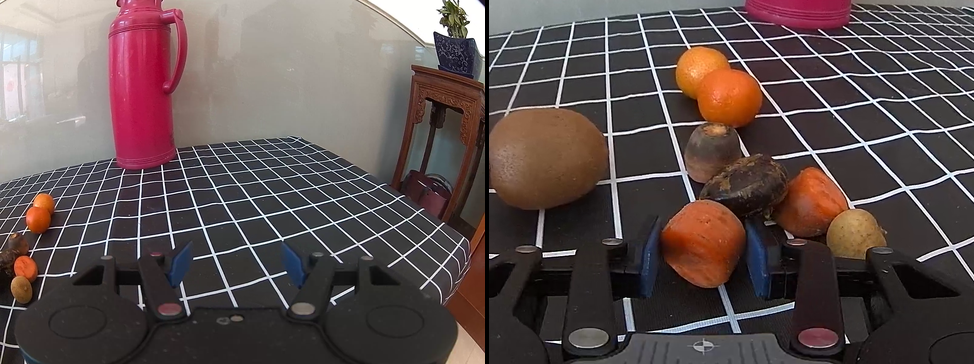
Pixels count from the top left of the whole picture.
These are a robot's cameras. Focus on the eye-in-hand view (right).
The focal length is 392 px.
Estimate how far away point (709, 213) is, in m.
0.133
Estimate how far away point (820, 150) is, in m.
0.226
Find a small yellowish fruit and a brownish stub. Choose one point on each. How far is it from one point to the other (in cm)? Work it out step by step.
Small yellowish fruit: at (855, 233), depth ≈ 14.3 cm
Brownish stub: at (711, 152), depth ≈ 19.1 cm
Offset in the image plane ≈ 6.4 cm
Depth offset = 19.1 - 14.3 = 4.8 cm
Total distance = sqrt(offset in the image plane^2 + depth offset^2) = sqrt(6.4^2 + 4.8^2) = 8.0 cm
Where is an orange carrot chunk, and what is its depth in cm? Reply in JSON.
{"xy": [701, 248], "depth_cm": 12.5}
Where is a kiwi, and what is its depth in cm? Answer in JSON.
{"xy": [547, 157], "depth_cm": 16.3}
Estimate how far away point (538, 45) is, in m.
0.371
